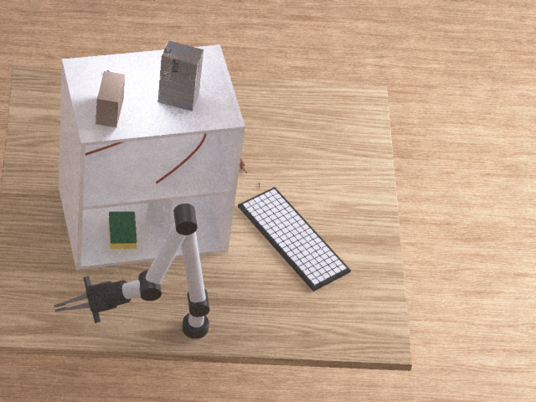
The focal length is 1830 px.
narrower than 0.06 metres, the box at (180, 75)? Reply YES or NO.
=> NO
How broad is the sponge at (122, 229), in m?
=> 0.07 metres
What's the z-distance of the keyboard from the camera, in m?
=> 5.12 metres
